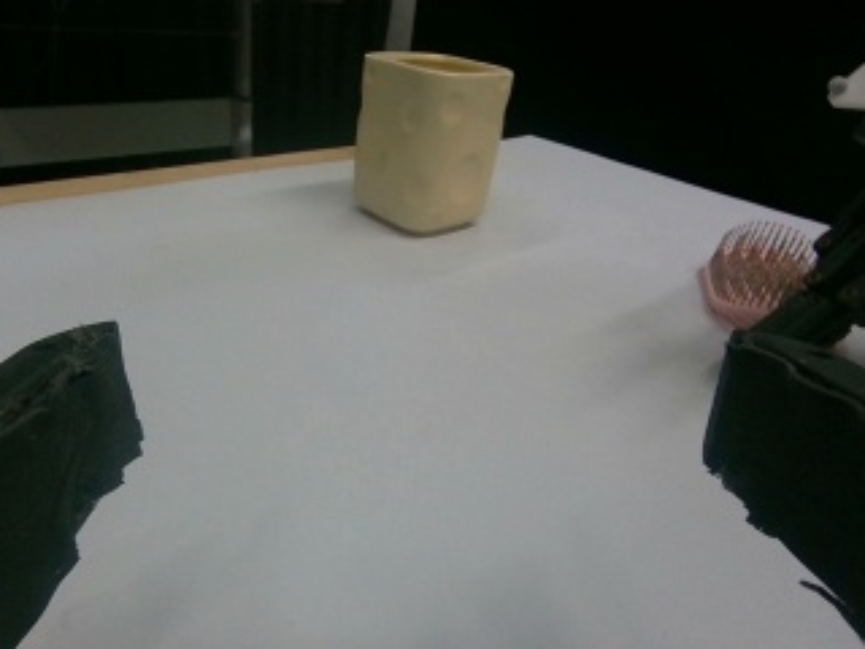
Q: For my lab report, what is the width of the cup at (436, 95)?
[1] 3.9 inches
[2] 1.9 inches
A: 1
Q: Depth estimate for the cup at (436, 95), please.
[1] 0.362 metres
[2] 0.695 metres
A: 1
